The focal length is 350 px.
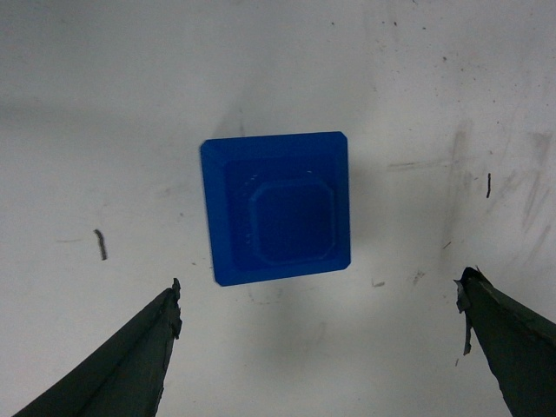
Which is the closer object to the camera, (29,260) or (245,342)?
(29,260)

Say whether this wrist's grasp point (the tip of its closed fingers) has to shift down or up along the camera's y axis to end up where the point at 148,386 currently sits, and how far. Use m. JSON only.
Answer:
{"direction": "down", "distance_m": 0.019}

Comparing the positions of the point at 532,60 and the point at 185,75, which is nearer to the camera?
the point at 185,75

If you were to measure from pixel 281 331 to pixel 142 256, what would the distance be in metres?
0.086

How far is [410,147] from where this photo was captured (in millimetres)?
191

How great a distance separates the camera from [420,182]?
0.196 m

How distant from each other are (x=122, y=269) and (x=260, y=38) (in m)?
0.131

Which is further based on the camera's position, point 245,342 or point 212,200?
point 245,342

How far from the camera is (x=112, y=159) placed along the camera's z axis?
0.161 meters

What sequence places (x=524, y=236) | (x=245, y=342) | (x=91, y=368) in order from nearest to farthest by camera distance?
(x=91, y=368) < (x=245, y=342) < (x=524, y=236)

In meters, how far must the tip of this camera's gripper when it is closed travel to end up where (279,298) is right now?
0.094

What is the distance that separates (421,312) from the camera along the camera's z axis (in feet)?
0.693

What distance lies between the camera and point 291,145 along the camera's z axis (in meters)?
0.106

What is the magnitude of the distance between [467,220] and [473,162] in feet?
0.112

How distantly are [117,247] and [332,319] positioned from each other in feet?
0.401

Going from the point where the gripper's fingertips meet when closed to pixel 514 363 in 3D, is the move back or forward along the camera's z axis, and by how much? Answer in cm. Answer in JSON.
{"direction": "back", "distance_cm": 1.9}

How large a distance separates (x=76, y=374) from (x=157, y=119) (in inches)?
4.81

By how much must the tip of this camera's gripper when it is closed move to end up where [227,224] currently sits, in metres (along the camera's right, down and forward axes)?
(-0.023, -0.019, 0.003)

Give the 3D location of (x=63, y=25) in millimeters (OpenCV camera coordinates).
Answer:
(-93, -81, 148)

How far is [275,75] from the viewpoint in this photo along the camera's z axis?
0.170 metres

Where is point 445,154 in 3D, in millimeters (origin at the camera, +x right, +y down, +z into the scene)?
(95, -33, 196)

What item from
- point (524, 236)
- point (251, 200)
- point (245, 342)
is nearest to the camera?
point (251, 200)

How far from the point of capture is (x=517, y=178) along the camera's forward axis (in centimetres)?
20.9

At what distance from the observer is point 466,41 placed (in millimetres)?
187

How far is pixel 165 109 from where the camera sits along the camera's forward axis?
162 mm

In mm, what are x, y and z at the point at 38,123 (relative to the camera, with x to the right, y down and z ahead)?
(-106, -39, 152)

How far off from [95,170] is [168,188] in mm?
33
